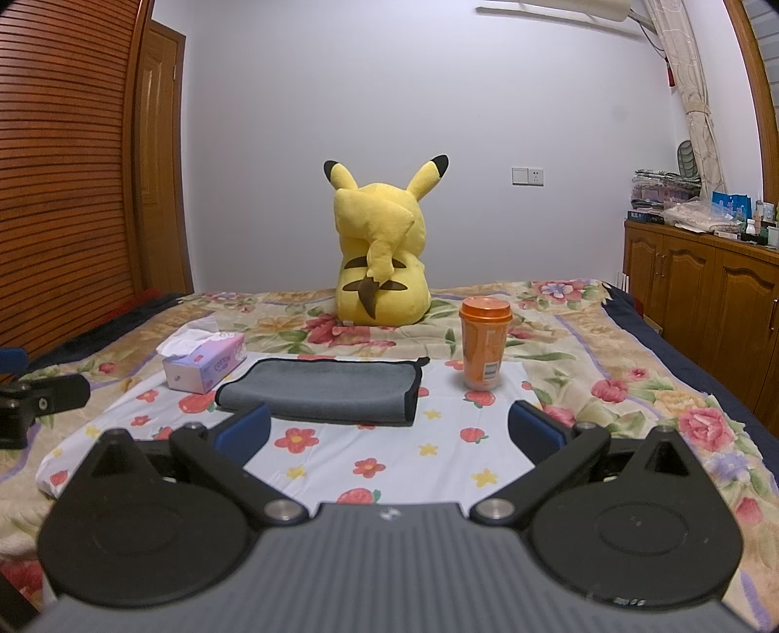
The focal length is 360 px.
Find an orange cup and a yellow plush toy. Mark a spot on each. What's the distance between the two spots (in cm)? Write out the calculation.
Orange cup: pixel (485, 317), depth ≈ 50.1 cm
Yellow plush toy: pixel (380, 223), depth ≈ 79.5 cm
Gap in the image plane ≈ 26.8 cm
Depth gap = 79.5 − 50.1 = 29.4 cm
Straight-line distance = √(gap in the image plane² + depth gap²) = √(26.8² + 29.4²) = 39.8 cm
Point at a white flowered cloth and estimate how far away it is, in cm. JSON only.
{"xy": [458, 454], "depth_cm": 40.1}
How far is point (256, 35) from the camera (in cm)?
149.9
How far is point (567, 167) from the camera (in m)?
1.598
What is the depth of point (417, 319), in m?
0.910
